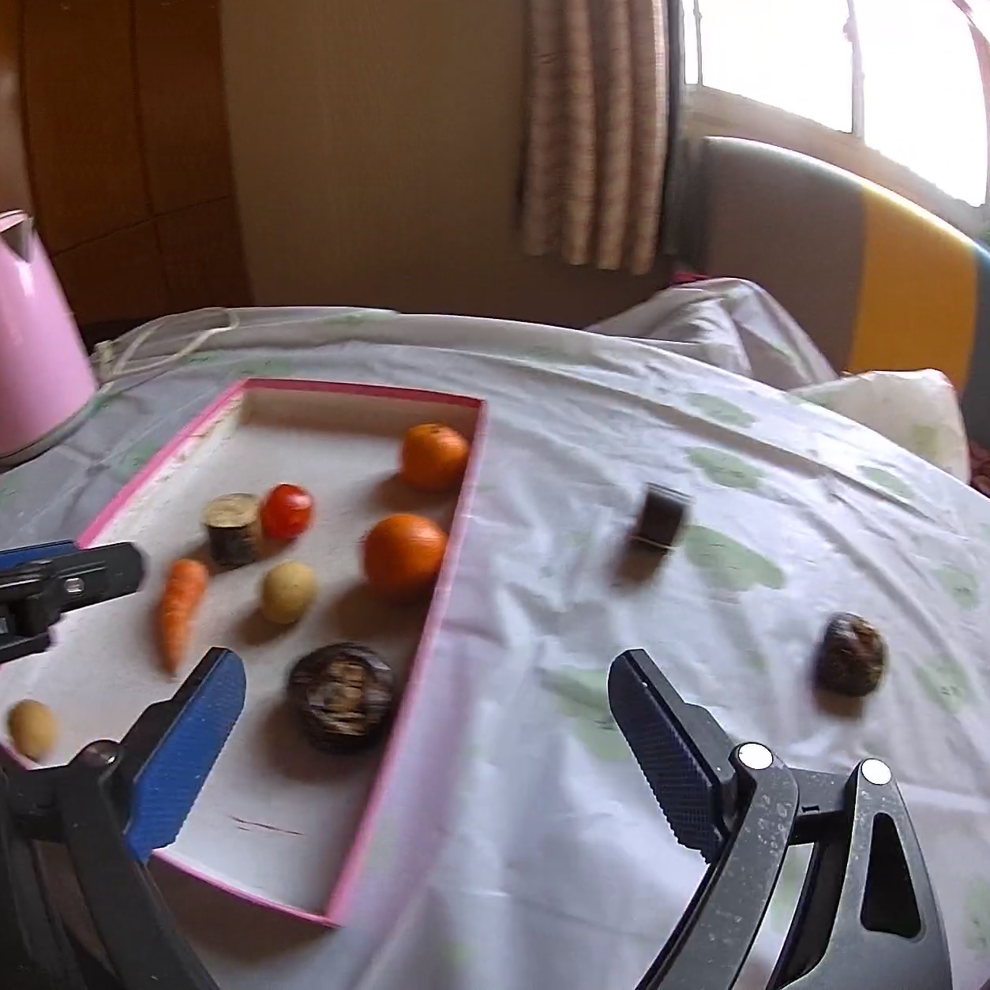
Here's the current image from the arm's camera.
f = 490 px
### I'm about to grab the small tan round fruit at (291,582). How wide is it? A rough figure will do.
24 mm

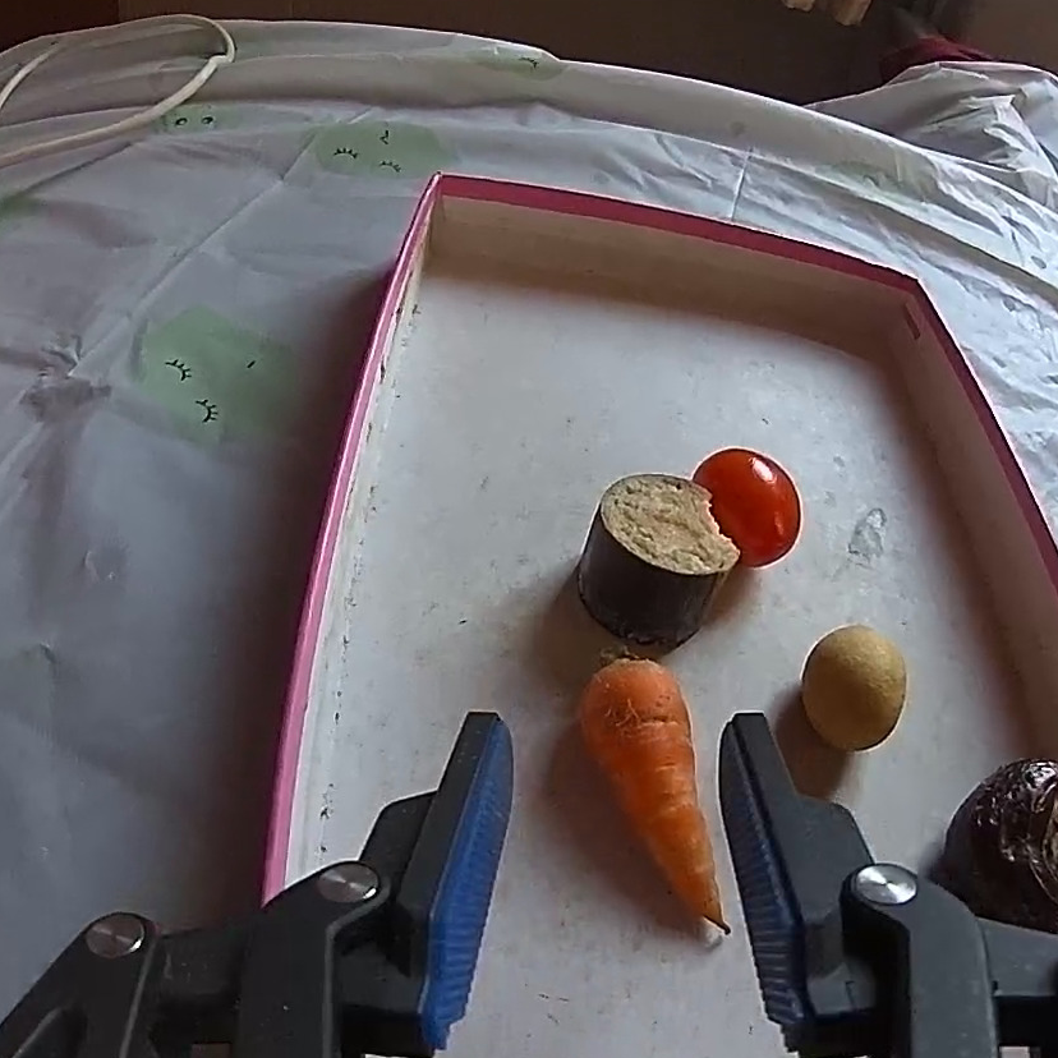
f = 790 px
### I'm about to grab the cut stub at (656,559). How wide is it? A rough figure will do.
31 mm

